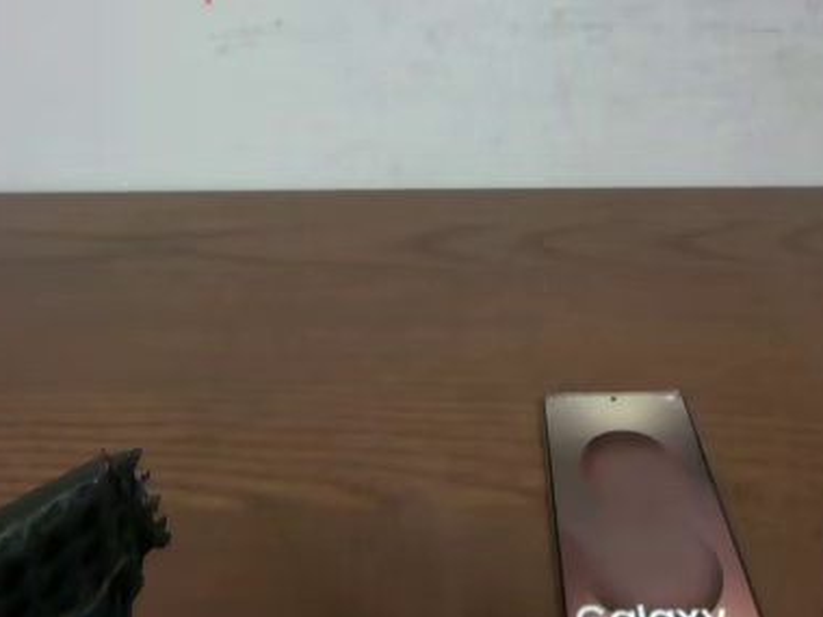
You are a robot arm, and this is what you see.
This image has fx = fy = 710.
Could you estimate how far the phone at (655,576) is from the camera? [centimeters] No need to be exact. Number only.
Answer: 28
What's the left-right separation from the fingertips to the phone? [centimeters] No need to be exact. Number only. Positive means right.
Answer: 7
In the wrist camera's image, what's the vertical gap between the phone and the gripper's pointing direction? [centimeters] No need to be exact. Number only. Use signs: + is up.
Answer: -17
